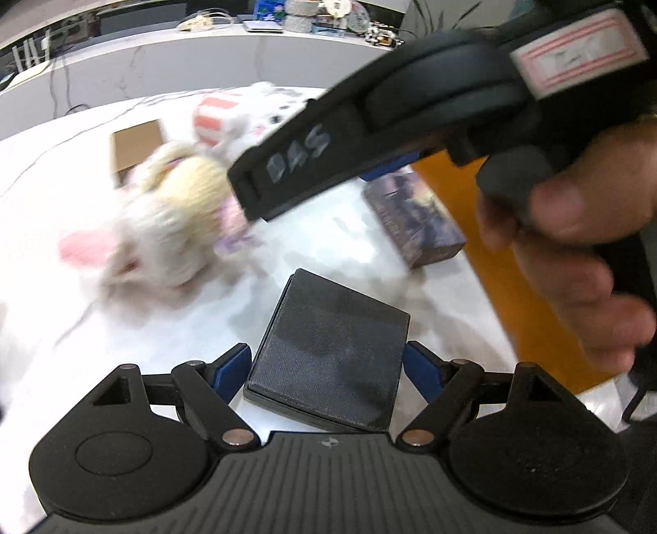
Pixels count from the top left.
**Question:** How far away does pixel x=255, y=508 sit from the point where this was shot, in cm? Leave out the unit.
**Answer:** 4.0

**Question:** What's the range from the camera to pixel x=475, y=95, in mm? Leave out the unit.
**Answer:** 46

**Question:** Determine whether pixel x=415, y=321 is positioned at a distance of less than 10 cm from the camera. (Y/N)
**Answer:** N

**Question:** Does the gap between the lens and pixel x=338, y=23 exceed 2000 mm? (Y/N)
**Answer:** N

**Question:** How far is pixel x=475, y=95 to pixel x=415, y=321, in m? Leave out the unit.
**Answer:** 0.177

